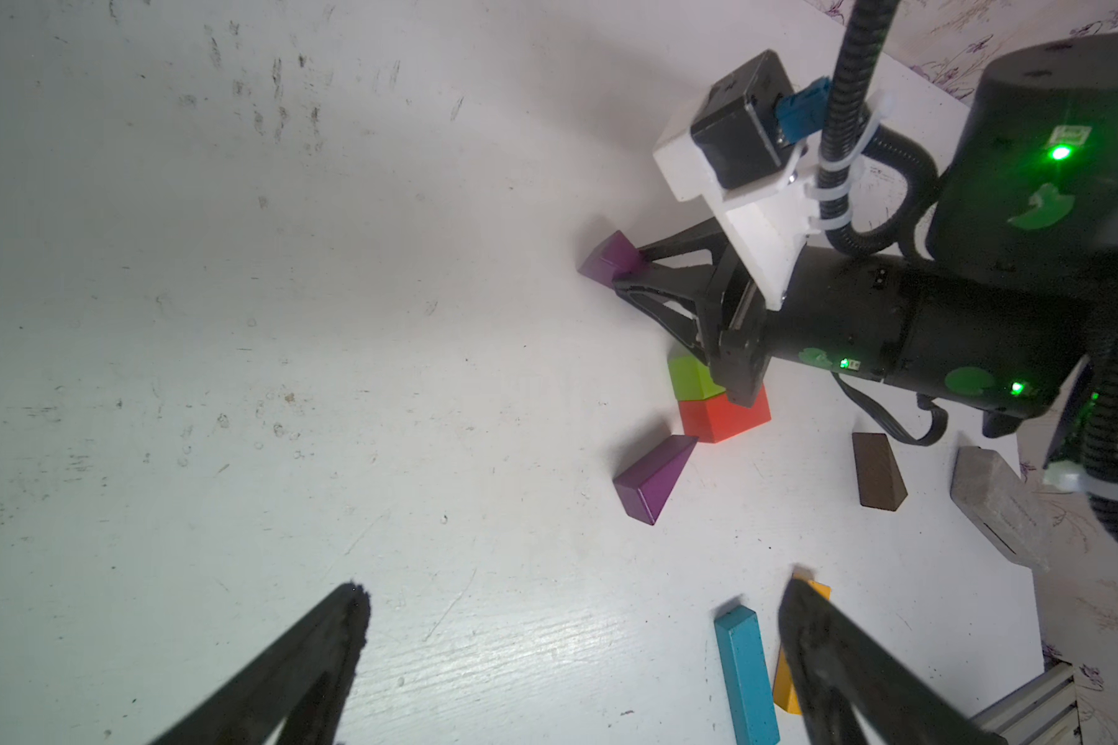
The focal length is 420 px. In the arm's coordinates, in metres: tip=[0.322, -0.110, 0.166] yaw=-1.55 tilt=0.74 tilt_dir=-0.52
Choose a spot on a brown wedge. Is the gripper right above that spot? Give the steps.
Brown wedge: at (879, 470)
Where the gripper would land: (456, 503)
Error right in the picture ≈ 0.370 m
Error up in the picture ≈ 0.005 m
Picture right, in the arm's axes = (cos(yaw), sin(yaw)) = (cos(-1.55), sin(-1.55)) = (0.021, -1.000)
Picture up, in the arm's axes = (-sin(yaw), cos(yaw)) = (1.000, 0.021)
Move = error right × picture right + error up × picture up = 0.370 × (0.021, -1.000) + 0.005 × (1.000, 0.021) = (0.013, -0.370) m
Goal = tip + move = (0.322, -0.110) + (0.013, -0.370) = (0.335, -0.480) m
Length of the move = √(0.013² + (-0.370)²) = 0.370 m
Lined up (within 0.02 m)? 0.370 ≥ 0.02, so no
